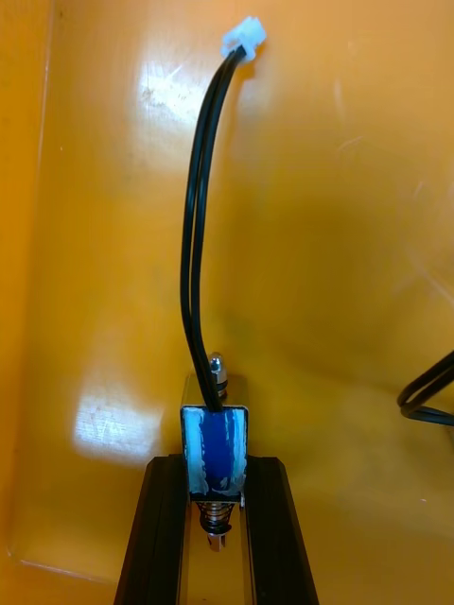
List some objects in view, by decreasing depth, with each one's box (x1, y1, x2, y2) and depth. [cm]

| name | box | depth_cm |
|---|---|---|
| black wire | [397, 352, 454, 425] | 9.6 |
| black wire | [180, 53, 235, 411] | 8.6 |
| black wire | [190, 46, 245, 411] | 7.4 |

